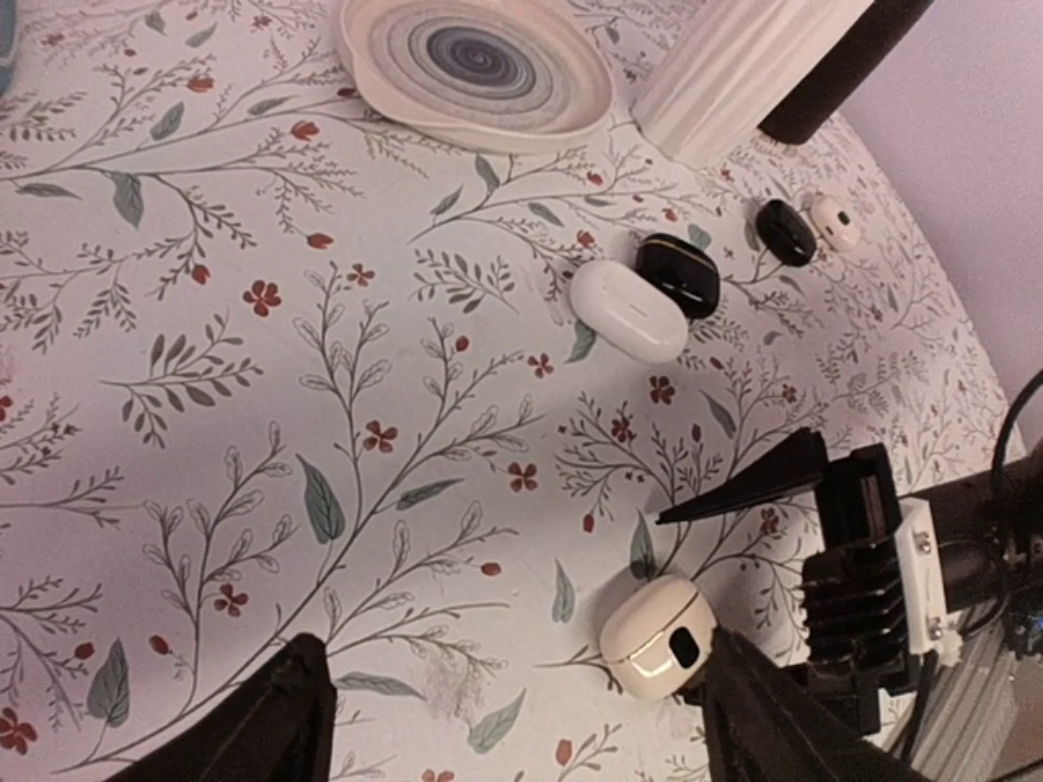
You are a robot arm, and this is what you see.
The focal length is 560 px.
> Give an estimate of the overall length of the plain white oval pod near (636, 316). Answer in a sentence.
The longest measurement of the plain white oval pod near (636, 316) is around 65 millimetres.
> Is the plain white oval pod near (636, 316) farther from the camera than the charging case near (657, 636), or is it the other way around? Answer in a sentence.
Seen from the camera, of the plain white oval pod near (636, 316) and the charging case near (657, 636) the further one is the plain white oval pod.
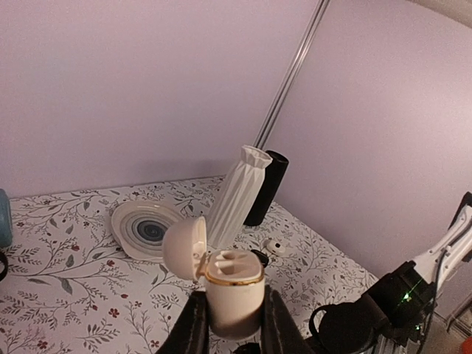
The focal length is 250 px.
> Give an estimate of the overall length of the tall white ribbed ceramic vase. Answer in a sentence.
The longest measurement of the tall white ribbed ceramic vase is around 243 millimetres.
